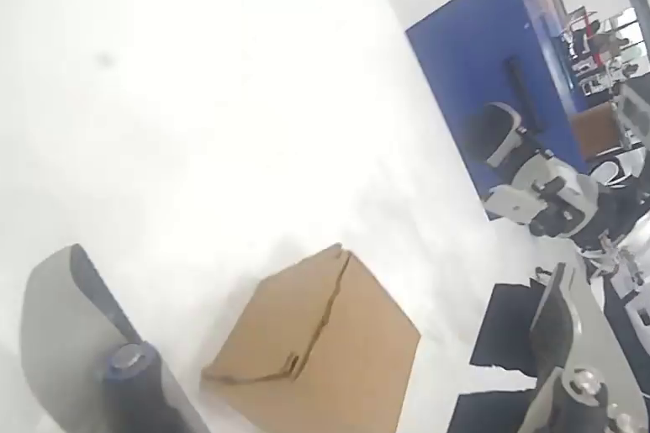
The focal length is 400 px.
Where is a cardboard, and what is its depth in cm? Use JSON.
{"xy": [314, 361], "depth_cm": 18.6}
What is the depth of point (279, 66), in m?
0.355
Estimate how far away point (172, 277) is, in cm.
23.0
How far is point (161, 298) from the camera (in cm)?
22.2
